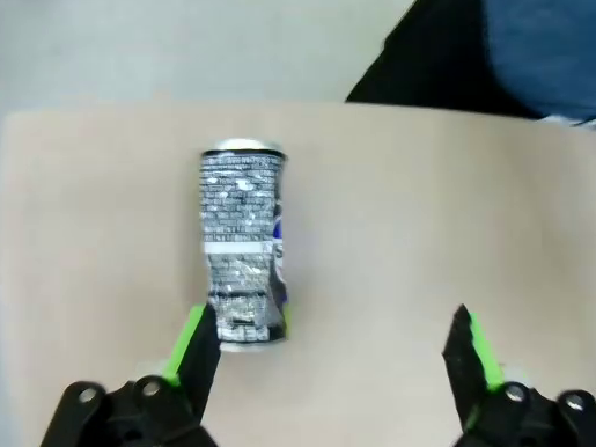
What distance separates the surface at x=444, y=231 from the surface at x=85, y=202? Reply in plain English.

They're about 24.8 cm apart.

Does the gap between the lens and the surface at x=208, y=403 exceed 15 cm?

yep

From where this photo was taken, how far away is the surface at x=339, y=382? Reply in plain English.

Close to 26.8 cm.

depth of the surface at x=134, y=204
Reply in plain English.

I'd say 25.7 cm.

Could you check if the surface at x=444, y=231 is closer to the camera than 60 cm?

yep

what is distance between the surface at x=367, y=242 and the surface at x=134, y=204
Reply in plain English.

It's about 15.5 cm.

